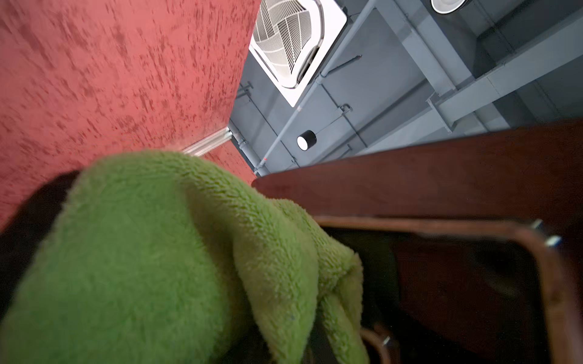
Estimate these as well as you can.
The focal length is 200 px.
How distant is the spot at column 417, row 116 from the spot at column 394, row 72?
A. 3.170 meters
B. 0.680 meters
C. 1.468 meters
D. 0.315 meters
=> B
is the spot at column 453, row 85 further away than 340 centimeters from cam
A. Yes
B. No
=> B
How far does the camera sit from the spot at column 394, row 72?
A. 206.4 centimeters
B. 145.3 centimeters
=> A
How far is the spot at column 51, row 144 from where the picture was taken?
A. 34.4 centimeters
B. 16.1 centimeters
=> A
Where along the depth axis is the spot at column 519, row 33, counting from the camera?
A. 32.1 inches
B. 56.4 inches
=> B
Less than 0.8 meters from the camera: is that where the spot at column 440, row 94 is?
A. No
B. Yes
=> A
